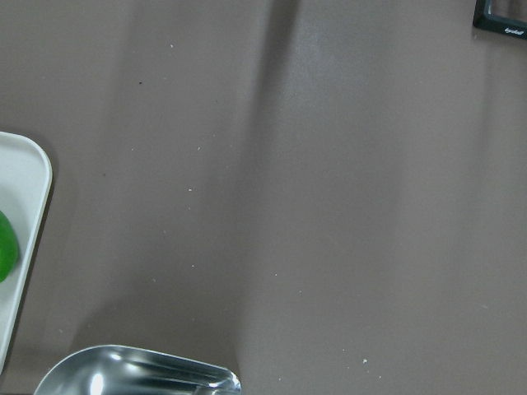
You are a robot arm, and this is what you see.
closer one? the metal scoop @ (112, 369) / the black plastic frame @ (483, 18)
The metal scoop.
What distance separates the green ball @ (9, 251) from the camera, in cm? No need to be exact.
About 29 centimetres.
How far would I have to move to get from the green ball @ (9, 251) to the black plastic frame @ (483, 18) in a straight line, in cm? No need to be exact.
About 44 centimetres.
